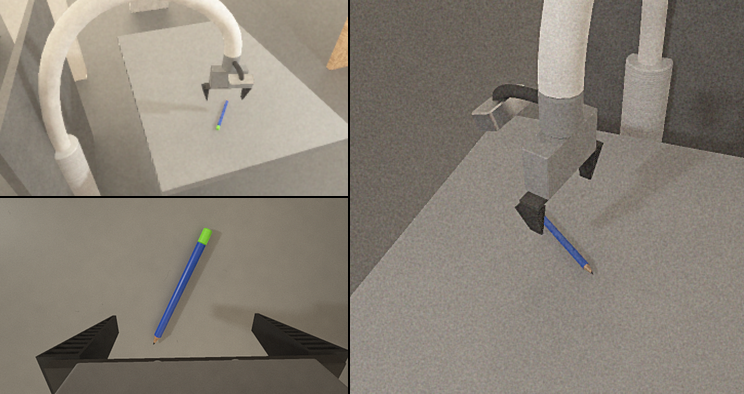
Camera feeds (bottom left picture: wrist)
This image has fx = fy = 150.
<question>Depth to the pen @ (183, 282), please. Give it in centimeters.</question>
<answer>around 16.7 cm</answer>
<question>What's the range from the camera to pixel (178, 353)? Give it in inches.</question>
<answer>around 8.3 in</answer>
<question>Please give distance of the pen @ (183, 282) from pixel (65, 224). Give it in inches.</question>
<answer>around 5.1 in</answer>
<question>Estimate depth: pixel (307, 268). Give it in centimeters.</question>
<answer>around 17.9 cm</answer>
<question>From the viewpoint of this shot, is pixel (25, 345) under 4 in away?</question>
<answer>no</answer>
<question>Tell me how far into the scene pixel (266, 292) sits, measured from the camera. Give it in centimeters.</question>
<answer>around 18.7 cm</answer>
